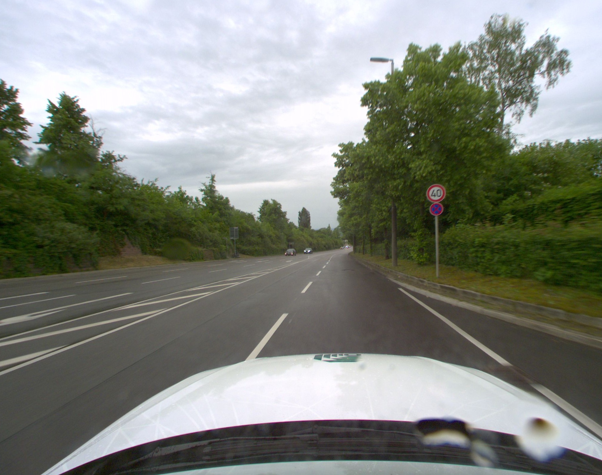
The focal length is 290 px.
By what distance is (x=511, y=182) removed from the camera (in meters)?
13.8

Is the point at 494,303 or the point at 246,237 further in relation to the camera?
the point at 246,237

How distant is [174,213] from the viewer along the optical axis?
1317 inches

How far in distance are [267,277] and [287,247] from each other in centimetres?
5421

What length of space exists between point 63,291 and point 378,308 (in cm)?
1198

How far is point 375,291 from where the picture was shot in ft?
30.5

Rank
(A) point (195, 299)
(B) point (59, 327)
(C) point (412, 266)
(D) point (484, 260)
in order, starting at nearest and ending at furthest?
(B) point (59, 327), (D) point (484, 260), (A) point (195, 299), (C) point (412, 266)

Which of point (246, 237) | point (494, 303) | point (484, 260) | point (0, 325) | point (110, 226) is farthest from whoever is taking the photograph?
point (246, 237)

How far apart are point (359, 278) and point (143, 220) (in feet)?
77.7

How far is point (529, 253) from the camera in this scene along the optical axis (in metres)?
6.14

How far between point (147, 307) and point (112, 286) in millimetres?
6082

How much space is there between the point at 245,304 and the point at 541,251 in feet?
23.6

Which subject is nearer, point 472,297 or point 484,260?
point 472,297

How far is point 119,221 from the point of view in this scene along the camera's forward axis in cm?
2532

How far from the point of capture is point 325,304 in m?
7.44

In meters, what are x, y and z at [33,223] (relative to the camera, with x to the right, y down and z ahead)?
(-14.51, -0.76, 17.80)

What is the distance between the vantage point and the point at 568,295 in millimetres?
4816

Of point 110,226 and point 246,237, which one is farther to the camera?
point 246,237

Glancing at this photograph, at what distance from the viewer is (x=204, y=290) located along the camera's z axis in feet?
35.4

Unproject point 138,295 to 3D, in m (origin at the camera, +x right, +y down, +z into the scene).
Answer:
(-5.34, 1.92, 10.37)

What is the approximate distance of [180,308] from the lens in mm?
7790

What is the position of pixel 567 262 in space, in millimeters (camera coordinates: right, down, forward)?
(5183, 472, 5040)

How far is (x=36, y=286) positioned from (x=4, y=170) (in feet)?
30.4
